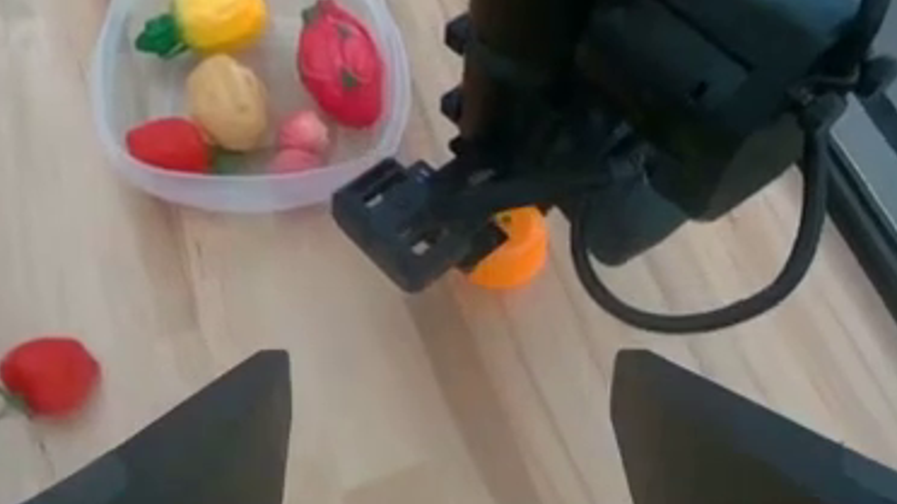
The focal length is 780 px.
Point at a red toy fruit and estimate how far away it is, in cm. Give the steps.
Location: (49, 374)
Edge pixels: (7, 355), (42, 415)
Apparent span = sqrt((42 - 7)^2 + (415 - 355)^2) = 69 px
Real span: about 3.3 cm
Depth = focal length * real span / apparent span = 780 * 3.3 / 69 = 37.3 cm
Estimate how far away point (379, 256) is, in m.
0.326
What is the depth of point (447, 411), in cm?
41.4
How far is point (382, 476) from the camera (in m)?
0.396
